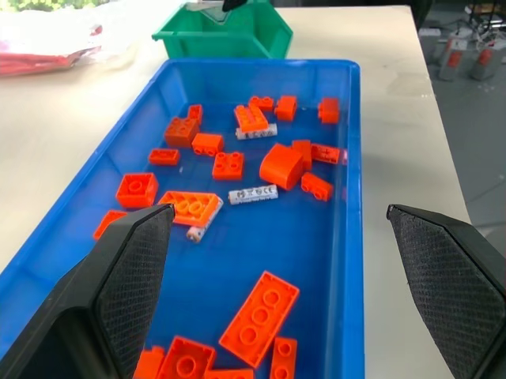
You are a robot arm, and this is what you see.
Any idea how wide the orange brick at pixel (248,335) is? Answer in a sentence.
Edge to edge, the orange brick at pixel (248,335) spans 1.1 in.
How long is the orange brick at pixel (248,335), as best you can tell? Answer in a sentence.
Physically, the orange brick at pixel (248,335) is about 2.2 in in length.
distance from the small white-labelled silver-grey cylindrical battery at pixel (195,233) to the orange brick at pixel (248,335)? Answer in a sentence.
Going straight from the small white-labelled silver-grey cylindrical battery at pixel (195,233) to the orange brick at pixel (248,335) covers 3.6 in.
